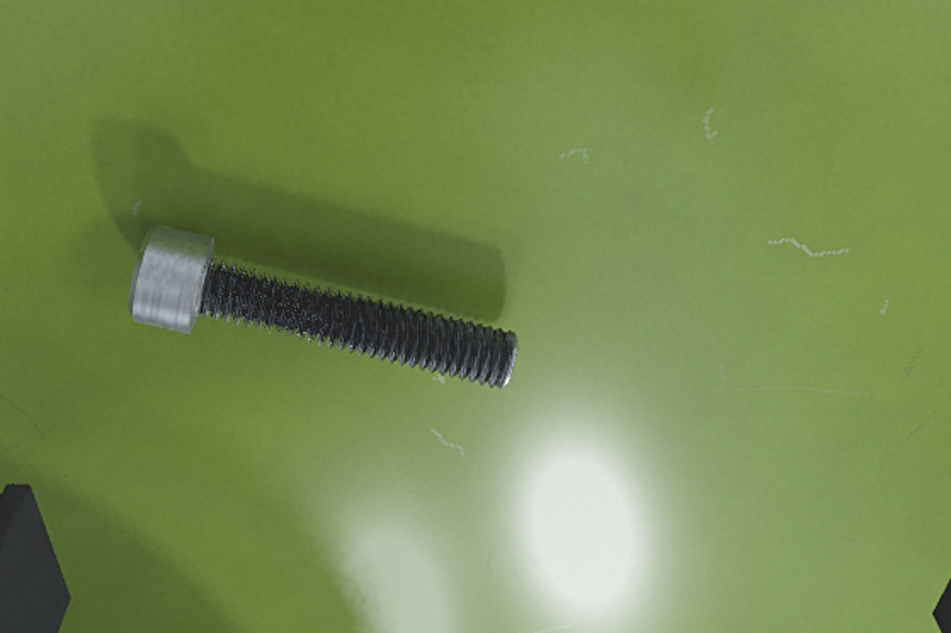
Tell the distance of the fingers tips to the bolt.
6.7 cm.
Tell the distance of the fingers tips to the spot at x=557, y=131.
6.9 cm.
Tell the distance of the fingers tips to the spot at x=589, y=339.
7.2 cm.
